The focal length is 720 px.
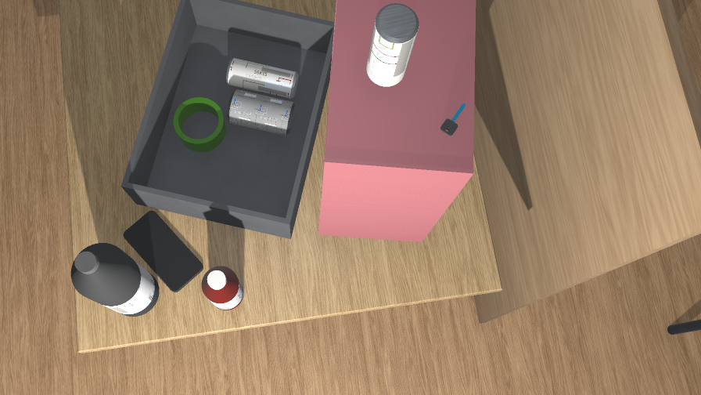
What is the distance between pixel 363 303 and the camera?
134.1 cm

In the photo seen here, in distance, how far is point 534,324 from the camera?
2.102 metres

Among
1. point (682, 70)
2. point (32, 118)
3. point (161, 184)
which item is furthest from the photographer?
point (32, 118)

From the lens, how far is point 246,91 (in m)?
1.436

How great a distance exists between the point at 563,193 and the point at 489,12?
1.680 feet

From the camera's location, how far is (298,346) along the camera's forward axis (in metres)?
2.044

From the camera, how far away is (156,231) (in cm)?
134.4

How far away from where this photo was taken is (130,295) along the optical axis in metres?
1.150

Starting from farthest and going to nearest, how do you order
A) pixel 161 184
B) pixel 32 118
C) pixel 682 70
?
1. pixel 32 118
2. pixel 161 184
3. pixel 682 70

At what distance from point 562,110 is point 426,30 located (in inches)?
16.29

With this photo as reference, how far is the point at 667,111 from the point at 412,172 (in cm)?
35.0

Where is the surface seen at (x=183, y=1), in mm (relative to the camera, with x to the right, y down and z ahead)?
(-313, -368, 1351)

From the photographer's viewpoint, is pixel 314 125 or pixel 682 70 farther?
pixel 314 125

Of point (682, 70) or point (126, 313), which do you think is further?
point (126, 313)

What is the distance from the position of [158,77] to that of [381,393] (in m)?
1.136

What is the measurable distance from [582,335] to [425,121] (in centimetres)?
136.4

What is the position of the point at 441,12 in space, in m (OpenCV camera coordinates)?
(0.129, -0.262, 1.018)

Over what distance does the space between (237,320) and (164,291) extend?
0.145m

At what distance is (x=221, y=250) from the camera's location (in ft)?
4.432

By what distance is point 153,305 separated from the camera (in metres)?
1.310

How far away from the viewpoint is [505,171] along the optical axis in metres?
1.670

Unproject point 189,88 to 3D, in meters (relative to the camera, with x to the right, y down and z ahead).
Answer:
(-0.319, -0.215, 1.430)
